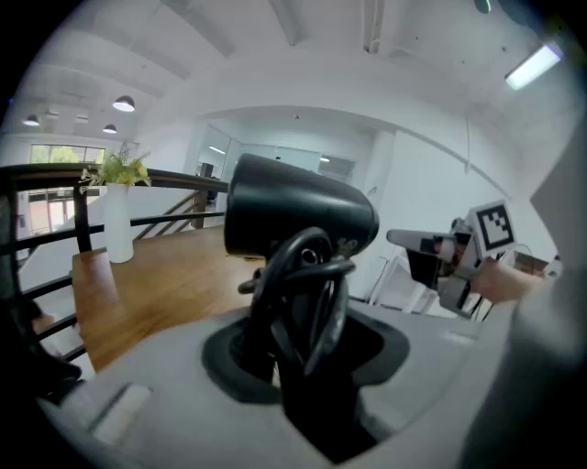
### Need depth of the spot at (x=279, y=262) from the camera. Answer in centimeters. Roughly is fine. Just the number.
8

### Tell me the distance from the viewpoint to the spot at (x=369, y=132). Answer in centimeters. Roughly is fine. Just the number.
296

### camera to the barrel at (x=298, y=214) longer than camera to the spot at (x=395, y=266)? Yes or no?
no

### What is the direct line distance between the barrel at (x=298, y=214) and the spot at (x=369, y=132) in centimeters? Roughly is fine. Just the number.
429

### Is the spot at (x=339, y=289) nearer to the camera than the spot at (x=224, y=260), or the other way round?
spot at (x=339, y=289)

